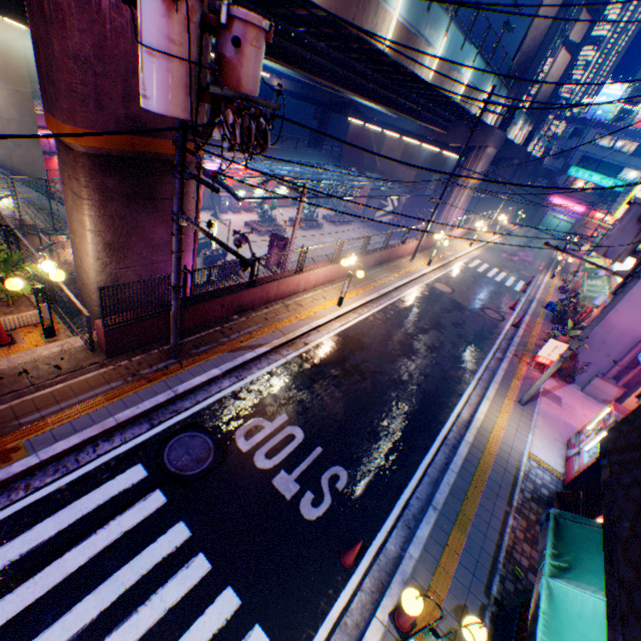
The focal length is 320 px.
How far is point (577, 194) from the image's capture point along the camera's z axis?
164ft

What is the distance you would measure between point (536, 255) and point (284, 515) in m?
40.3

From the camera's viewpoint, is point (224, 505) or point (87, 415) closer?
point (224, 505)

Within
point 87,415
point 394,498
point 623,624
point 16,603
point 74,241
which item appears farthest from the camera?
point 74,241

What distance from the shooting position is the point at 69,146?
23.4 feet

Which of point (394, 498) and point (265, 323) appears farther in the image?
point (265, 323)

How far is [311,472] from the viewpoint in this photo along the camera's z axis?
7711mm

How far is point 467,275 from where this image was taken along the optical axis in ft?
76.5

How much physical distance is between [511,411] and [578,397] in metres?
4.53

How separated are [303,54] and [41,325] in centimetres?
1464

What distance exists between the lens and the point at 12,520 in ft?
18.0

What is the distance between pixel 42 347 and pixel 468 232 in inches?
1388

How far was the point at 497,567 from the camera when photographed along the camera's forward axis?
22.6ft

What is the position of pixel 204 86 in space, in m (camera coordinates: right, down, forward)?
(-2.95, -5.96, 8.16)

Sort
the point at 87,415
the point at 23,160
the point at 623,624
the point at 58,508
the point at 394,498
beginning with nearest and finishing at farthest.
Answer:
the point at 623,624, the point at 58,508, the point at 87,415, the point at 394,498, the point at 23,160

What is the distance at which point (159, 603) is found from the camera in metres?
5.17

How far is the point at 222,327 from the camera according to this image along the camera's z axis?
426 inches

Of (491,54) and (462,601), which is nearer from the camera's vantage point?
(462,601)

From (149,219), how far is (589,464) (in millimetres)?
13783

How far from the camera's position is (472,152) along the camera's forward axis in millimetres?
29609

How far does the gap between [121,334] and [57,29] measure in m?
6.18

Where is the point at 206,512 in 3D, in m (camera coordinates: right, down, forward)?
(-2.27, 3.83, 6.40)

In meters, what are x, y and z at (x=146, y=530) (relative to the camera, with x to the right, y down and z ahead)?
(-3.20, 3.86, 5.90)
